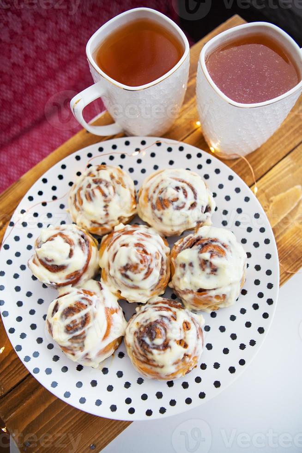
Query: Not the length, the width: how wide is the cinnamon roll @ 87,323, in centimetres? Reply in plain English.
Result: The span of the cinnamon roll @ 87,323 from edge to edge is 7 cm.
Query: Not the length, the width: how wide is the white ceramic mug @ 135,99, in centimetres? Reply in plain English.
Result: The span of the white ceramic mug @ 135,99 from edge to edge is 9 cm.
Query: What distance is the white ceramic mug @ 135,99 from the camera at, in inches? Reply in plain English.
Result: Looking through the camera, the white ceramic mug @ 135,99 is about 22 in away.
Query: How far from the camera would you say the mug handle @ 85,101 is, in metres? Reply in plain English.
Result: From the lens, the mug handle @ 85,101 is about 0.55 m away.
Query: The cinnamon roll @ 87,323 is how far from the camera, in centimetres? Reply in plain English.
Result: The range from the camera to the cinnamon roll @ 87,323 is 53 cm.
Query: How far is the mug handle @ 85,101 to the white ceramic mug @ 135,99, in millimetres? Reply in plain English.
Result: As the crow flies, the mug handle @ 85,101 to the white ceramic mug @ 135,99 is 46 mm.
